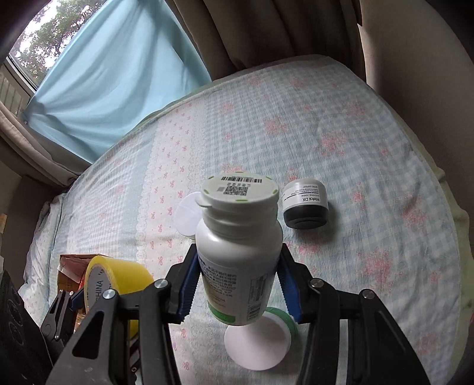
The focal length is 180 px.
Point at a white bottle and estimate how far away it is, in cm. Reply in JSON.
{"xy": [239, 234], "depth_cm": 8.4}
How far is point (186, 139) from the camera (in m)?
0.40
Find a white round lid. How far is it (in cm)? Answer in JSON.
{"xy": [260, 334], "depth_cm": 13.9}
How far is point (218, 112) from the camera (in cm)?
39.2
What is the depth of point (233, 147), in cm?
32.1
